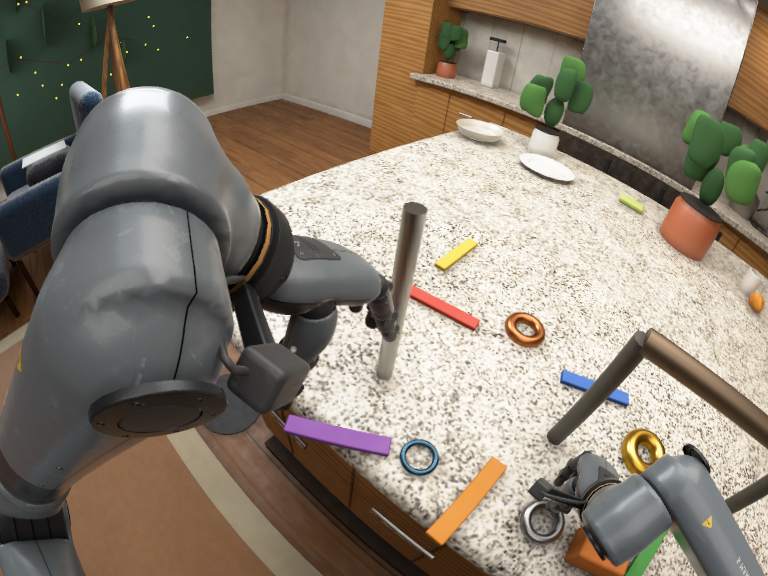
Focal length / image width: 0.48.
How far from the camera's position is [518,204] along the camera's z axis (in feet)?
3.74

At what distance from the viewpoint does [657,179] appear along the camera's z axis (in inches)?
76.07

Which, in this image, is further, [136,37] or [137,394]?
[136,37]

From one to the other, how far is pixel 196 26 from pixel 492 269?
4816 millimetres

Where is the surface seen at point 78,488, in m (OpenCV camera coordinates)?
(-1.309, 0.859, 1.027)

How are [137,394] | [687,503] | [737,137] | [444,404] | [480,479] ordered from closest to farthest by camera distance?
[137,394], [687,503], [480,479], [444,404], [737,137]

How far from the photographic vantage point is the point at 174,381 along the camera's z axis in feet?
0.26

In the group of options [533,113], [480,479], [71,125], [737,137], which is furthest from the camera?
[71,125]

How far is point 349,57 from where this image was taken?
159.08 inches

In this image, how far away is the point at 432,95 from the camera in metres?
2.88

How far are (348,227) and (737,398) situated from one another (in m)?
0.87

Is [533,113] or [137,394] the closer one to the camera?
[137,394]

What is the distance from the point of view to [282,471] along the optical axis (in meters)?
1.33

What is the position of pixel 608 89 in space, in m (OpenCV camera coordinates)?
(1.486, -1.314, 1.879)

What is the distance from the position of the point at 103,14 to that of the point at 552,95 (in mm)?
4705

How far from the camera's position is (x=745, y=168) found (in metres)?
0.74

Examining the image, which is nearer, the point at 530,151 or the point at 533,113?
the point at 533,113

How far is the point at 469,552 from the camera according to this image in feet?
1.35

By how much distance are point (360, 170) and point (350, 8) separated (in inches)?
154.20

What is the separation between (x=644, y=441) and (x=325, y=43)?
17.199 ft

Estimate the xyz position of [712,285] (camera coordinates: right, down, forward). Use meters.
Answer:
(1.200, -0.009, 0.971)

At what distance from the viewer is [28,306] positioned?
167.7cm

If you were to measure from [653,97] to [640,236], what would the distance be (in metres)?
1.40
